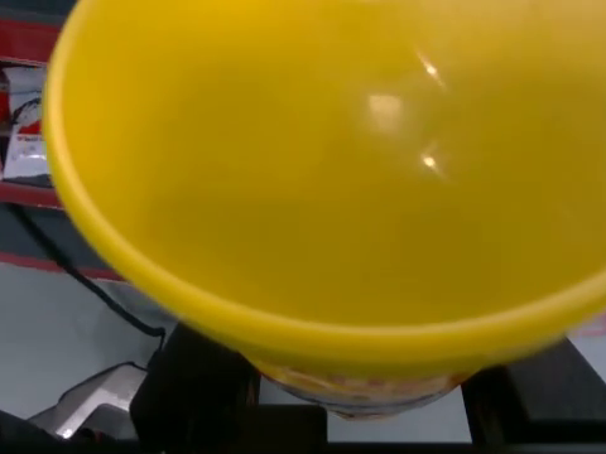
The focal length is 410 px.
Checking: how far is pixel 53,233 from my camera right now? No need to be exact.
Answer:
The camera is 119 centimeters from pixel 53,233.
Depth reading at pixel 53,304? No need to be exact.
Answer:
Around 120 centimeters.
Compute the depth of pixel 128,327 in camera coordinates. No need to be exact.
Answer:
It's about 117 centimeters away.
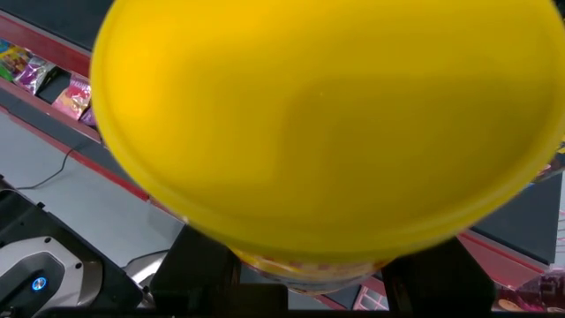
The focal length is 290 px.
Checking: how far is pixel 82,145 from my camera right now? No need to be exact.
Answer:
The camera is 126 centimeters from pixel 82,145.
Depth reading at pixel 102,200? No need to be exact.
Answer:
Around 123 centimeters.
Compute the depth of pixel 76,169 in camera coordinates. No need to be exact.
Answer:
It's about 129 centimeters away.
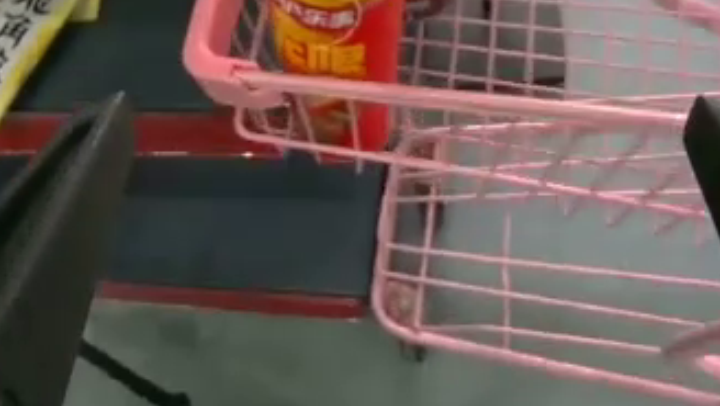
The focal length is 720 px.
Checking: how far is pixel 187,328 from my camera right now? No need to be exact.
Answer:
The camera is 106 centimeters from pixel 187,328.
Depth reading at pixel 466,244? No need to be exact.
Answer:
Around 100 centimeters.
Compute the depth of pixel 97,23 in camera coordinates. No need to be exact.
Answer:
It's about 65 centimeters away.
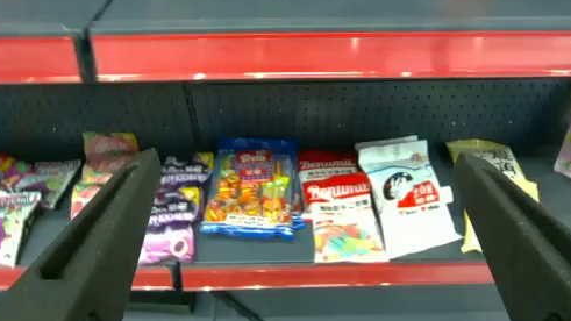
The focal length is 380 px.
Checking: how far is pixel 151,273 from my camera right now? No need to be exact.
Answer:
The camera is 63 centimeters from pixel 151,273.
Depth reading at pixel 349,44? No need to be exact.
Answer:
Around 35 centimeters.
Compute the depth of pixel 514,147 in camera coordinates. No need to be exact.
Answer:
It's about 83 centimeters away.
